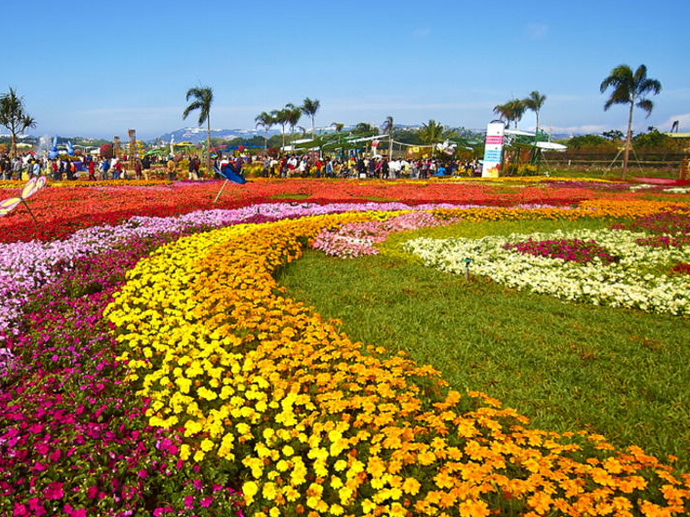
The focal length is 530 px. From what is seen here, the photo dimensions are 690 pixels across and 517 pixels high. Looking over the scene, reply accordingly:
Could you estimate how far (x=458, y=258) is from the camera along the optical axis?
9.84m

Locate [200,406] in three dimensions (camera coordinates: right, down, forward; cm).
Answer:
(-117, 118, 414)

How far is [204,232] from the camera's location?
10.6 meters

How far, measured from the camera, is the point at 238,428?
11.5 feet

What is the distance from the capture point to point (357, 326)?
254 inches

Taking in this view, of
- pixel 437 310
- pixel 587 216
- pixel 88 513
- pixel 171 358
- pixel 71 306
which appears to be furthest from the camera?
pixel 587 216

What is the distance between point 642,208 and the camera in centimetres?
1680

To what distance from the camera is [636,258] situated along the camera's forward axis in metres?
10.1

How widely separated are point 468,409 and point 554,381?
1054mm

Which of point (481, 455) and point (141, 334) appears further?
point (141, 334)

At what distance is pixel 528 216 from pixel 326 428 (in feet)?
43.1

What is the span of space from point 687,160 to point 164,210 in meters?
37.6

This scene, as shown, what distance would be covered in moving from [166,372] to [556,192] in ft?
73.5

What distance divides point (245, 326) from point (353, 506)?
2317mm

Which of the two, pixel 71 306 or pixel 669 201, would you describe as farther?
pixel 669 201

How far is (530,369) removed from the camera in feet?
18.4

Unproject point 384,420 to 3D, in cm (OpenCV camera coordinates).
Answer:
(22, 109, 375)

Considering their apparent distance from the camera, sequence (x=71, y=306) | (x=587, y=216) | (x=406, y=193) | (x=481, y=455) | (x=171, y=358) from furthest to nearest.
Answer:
(x=406, y=193) → (x=587, y=216) → (x=71, y=306) → (x=171, y=358) → (x=481, y=455)

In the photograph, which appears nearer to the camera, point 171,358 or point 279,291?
point 171,358

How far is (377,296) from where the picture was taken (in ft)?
25.6

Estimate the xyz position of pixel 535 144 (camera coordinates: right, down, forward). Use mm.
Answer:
(15386, -9684, 49846)

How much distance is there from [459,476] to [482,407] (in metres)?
0.92

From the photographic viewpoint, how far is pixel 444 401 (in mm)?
4545
